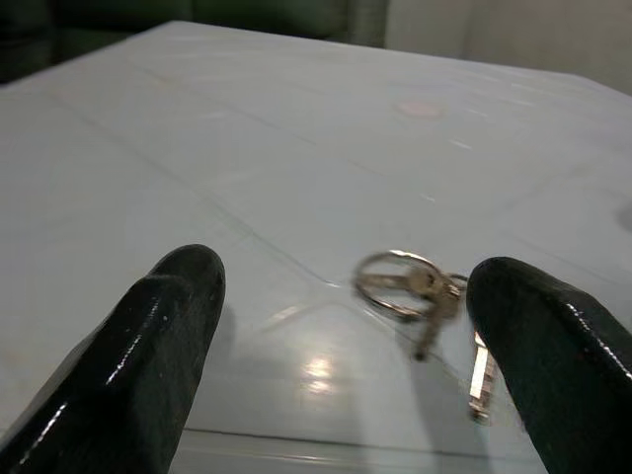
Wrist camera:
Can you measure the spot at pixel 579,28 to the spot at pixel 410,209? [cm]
99.0
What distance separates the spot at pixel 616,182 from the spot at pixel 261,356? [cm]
32.0
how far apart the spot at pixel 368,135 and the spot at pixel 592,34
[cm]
87.1
